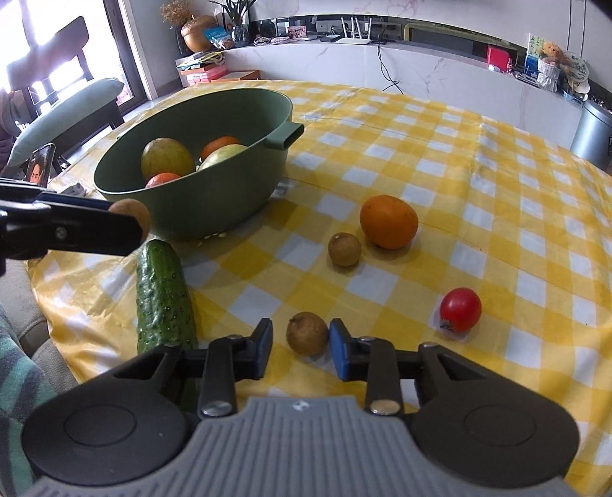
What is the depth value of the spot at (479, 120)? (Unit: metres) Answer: 0.353 metres.
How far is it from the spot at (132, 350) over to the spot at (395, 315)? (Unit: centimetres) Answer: Roughly 18.8 centimetres.
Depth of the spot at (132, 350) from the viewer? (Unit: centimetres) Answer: That's 17.8 centimetres.
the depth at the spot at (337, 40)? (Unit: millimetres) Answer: The spot at (337, 40) sits about 1393 millimetres away.
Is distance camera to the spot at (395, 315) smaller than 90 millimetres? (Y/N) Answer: N
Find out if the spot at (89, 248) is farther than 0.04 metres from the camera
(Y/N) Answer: Y
